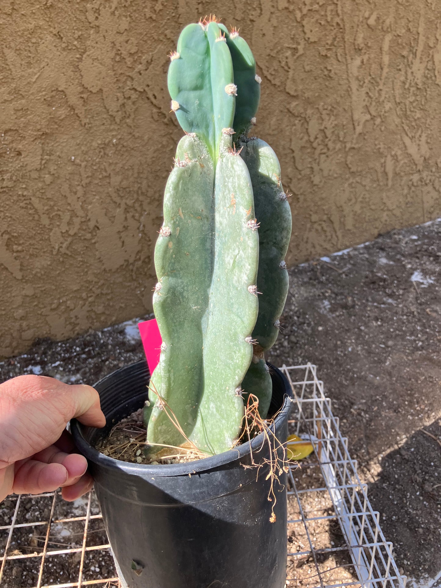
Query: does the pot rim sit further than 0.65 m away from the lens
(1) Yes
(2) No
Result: 2
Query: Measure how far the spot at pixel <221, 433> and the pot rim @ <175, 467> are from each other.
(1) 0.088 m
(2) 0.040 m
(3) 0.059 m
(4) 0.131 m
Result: 3
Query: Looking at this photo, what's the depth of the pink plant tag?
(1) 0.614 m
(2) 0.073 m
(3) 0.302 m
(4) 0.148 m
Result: 1
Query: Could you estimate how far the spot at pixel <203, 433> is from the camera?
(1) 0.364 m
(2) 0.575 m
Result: 2
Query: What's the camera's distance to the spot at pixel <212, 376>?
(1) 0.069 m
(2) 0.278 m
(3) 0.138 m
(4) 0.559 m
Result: 4
